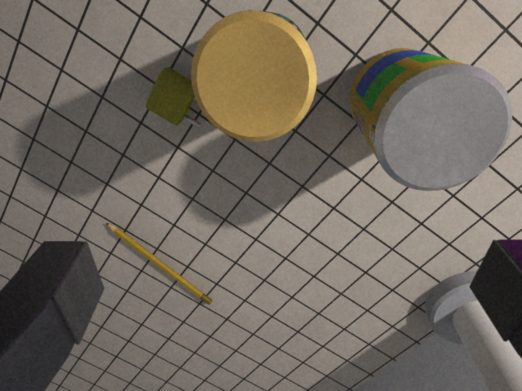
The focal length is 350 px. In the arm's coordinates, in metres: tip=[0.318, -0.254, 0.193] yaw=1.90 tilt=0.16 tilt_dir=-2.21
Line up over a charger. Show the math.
Charger: at (172, 97)
Where the gripper would land: (291, 126)
Offset right in the image ≈ -0.097 m
Offset up in the image ≈ -0.006 m (measured in the arm's xy plane; from this camera angle, the point appears above the landing spot)
Image right, in the arm's axes = (cos(yaw), sin(yaw)) = (cos(1.90), sin(1.90)) = (-0.323, 0.946)
Image up, in the arm's axes = (-sin(yaw), cos(yaw)) = (-0.946, -0.323)
Move = offset right × image right + offset up × image up = -0.097 × (-0.323, 0.946) + (-0.006) × (-0.946, -0.323) = (0.037, -0.090) m
New position = tip + move = (0.318, -0.254) + (0.037, -0.090) = (0.355, -0.344) m
Distance to move = √(0.037² + (-0.090)²) = 0.097 m
Lined up before moving (within 0.02 m)? 0.097 ≥ 0.02, so no
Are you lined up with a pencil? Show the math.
Pencil: at (160, 264)
Where the gripper would land: (291, 126)
Offset right in the image ≈ -0.137 m
Offset up in the image ≈ -0.193 m
Image right, in the arm's axes = (cos(yaw), sin(yaw)) = (cos(1.90), sin(1.90)) = (-0.323, 0.946)
Image up, in the arm's axes = (-sin(yaw), cos(yaw)) = (-0.946, -0.323)
Move = offset right × image right + offset up × image up = -0.137 × (-0.323, 0.946) + (-0.193) × (-0.946, -0.323) = (0.227, -0.067) m
New position = tip + move = (0.318, -0.254) + (0.227, -0.067) = (0.545, -0.321) m
Distance to move = √(0.227² + (-0.067)²) = 0.237 m
Lined up (within 0.02 m)? 0.237 ≥ 0.02, so no
